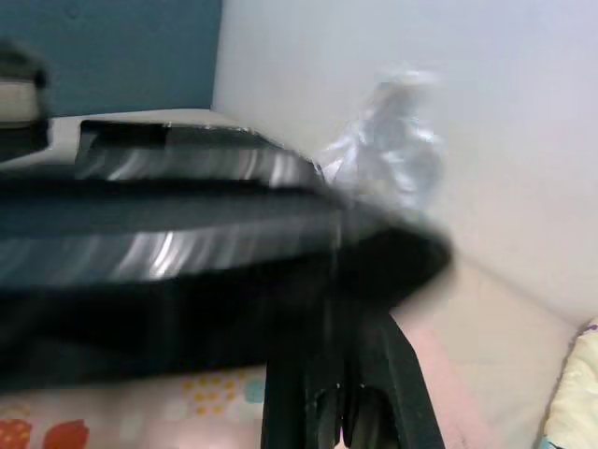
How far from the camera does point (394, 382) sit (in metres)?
0.070

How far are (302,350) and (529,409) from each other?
603mm

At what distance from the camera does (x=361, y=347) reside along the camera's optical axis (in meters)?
0.070

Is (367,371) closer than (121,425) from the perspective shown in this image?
Yes

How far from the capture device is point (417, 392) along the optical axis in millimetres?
69

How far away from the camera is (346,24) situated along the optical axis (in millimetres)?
854

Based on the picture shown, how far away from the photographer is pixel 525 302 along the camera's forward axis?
749mm

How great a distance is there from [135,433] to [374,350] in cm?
31.8

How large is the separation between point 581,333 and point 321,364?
2.735ft

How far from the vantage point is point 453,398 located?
419mm

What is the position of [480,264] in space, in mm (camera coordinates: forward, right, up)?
(806, 390, -95)

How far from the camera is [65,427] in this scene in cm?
29.8

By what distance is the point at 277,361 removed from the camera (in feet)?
0.212

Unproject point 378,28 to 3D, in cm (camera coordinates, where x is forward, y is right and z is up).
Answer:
(80.9, 17.4, 40.8)

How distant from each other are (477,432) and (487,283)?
413 millimetres

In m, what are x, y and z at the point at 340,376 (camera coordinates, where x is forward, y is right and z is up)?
(0.069, 0.008, -0.029)

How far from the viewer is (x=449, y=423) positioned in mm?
398
